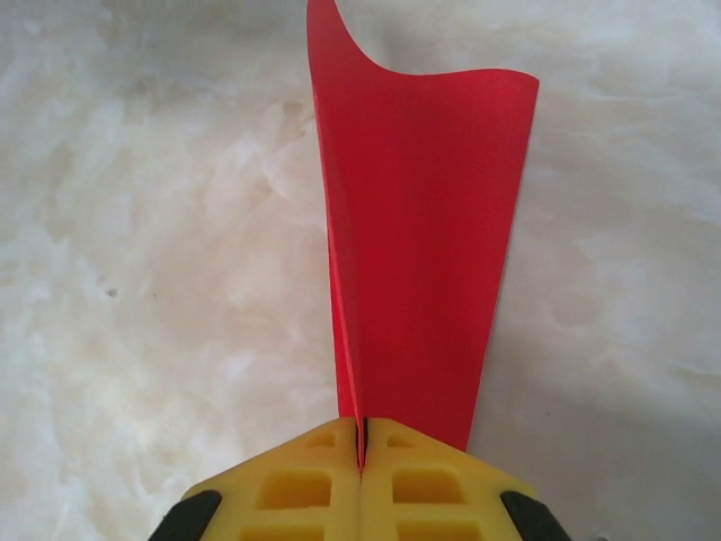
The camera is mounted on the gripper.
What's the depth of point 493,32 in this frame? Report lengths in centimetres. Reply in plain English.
Roughly 15.6 centimetres.

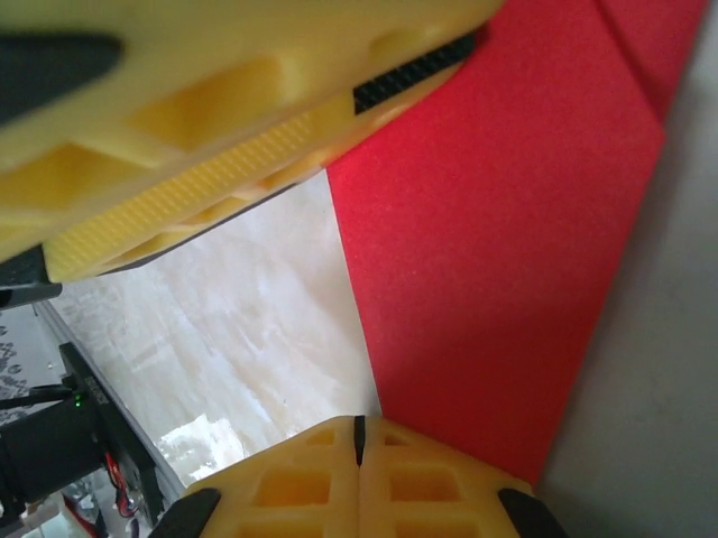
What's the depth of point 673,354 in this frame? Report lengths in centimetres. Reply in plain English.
Roughly 4.9 centimetres.

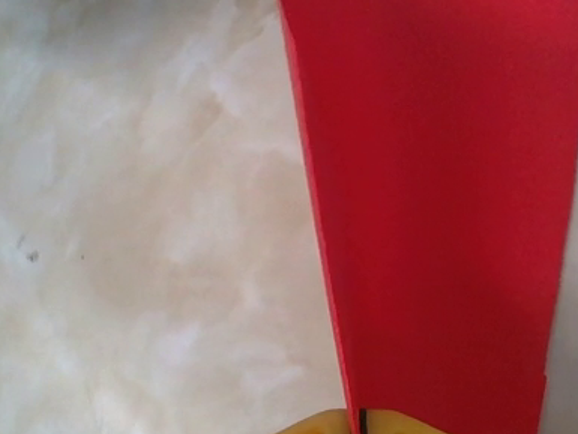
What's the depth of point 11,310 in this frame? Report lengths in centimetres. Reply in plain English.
Roughly 18.8 centimetres.

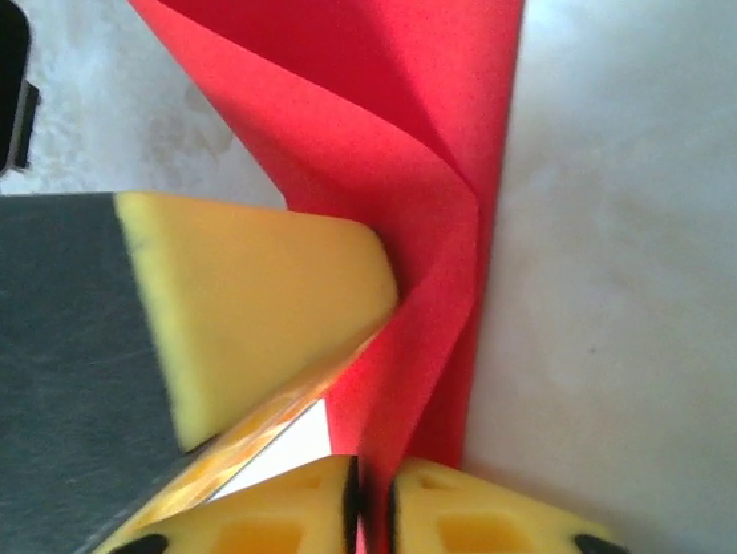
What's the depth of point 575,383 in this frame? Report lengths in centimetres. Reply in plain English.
Roughly 6.9 centimetres.

